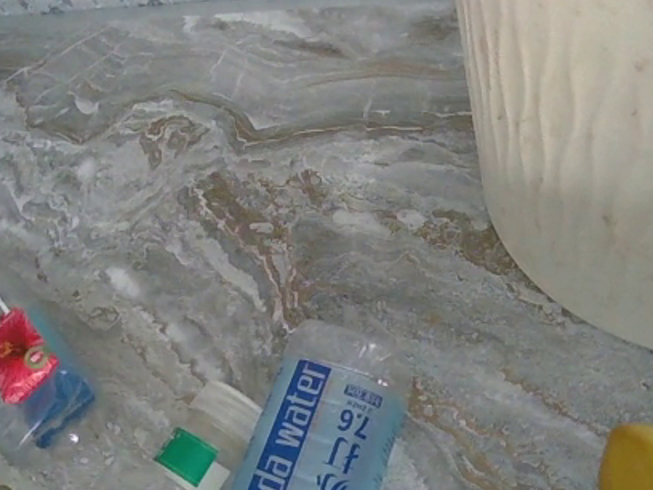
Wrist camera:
> Would you say the bin at pixel (639,128) is less than 350 millimetres from the gripper's fingertips? Yes or no?
Yes.
